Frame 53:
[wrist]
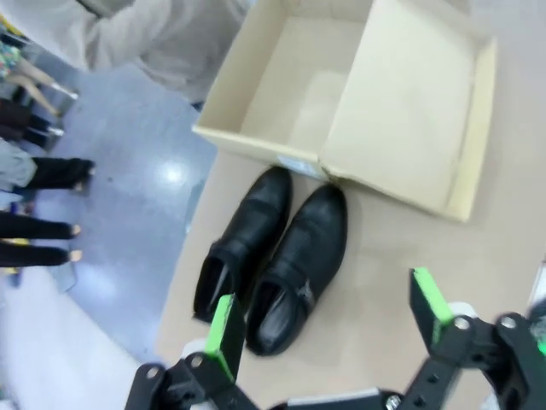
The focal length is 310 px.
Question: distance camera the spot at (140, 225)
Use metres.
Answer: 1.857 m.

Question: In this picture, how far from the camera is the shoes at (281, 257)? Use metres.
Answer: 0.413 m.

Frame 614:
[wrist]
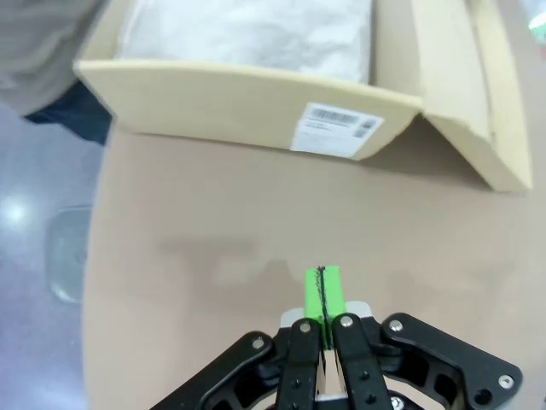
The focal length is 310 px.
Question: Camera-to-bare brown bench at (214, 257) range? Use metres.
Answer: 0.253 m.

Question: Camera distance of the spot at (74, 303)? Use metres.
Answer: 1.067 m.

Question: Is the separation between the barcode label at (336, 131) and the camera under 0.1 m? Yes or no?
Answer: No.

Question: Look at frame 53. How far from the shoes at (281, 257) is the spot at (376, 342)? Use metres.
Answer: 0.196 m.

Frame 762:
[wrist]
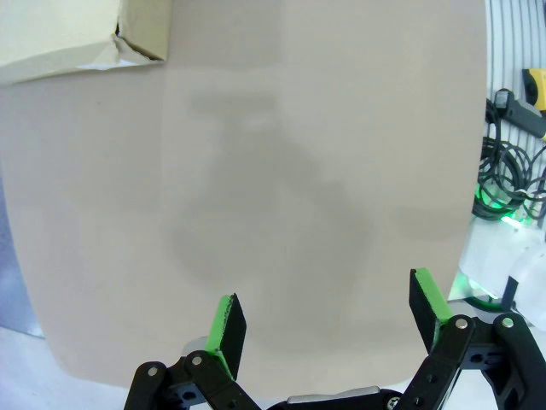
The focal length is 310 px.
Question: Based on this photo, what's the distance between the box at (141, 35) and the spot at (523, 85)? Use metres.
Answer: 0.638 m.

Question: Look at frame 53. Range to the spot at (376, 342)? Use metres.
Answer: 0.419 m.

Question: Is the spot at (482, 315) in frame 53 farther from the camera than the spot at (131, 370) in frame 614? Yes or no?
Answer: Yes.

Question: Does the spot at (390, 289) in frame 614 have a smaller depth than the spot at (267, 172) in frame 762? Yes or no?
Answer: Yes.

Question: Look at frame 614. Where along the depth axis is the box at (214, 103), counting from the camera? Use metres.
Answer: 0.190 m.

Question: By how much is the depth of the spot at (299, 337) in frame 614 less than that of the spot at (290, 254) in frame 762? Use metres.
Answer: 0.236 m.

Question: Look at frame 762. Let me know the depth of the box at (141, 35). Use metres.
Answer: 0.186 m.

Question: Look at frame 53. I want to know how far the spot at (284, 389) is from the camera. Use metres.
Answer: 0.460 m.

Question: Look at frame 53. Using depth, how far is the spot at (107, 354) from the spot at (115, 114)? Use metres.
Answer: 1.821 m.

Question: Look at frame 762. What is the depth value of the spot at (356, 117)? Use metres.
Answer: 0.297 m.

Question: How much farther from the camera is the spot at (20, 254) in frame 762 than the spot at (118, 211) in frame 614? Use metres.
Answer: 0.062 m.

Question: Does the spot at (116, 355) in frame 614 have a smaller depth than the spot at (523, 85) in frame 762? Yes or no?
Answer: Yes.

